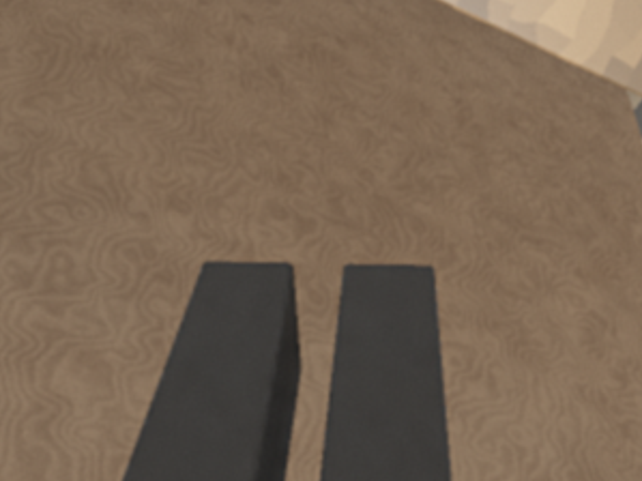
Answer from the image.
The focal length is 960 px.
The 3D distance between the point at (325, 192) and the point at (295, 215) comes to 1.9 in.
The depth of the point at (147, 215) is 26.3 in.
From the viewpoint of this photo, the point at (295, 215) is 28.8 in away.
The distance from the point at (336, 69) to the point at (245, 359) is 33.7 in.
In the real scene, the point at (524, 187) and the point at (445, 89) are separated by 6.0 in, point to point.
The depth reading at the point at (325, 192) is 30.3 in.
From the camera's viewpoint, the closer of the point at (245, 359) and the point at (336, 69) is the point at (245, 359).
